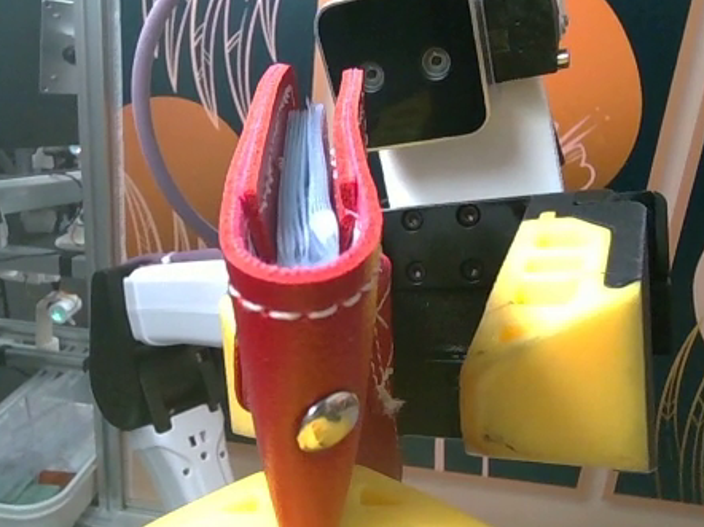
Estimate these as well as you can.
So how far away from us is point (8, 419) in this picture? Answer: 824 mm
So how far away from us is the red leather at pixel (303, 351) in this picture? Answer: 58 mm
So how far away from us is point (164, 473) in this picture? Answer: 458 mm
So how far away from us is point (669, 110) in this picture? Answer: 646 mm
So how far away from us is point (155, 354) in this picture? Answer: 450 mm
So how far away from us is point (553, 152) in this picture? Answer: 176 mm
